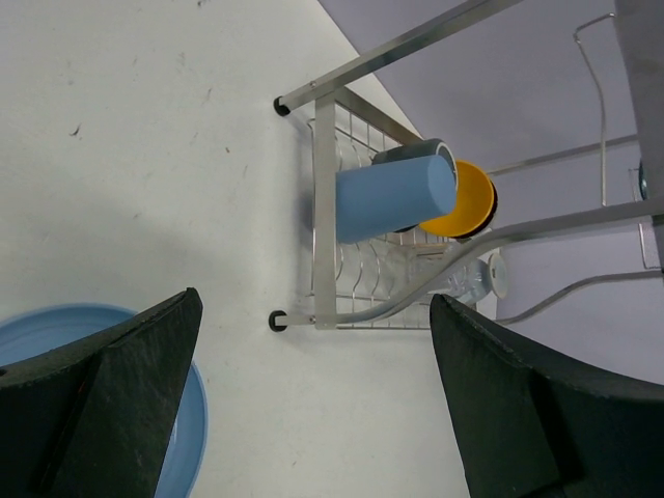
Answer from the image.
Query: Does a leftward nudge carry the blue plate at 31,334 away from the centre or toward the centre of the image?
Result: away from the centre
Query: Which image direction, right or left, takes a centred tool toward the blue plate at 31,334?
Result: left
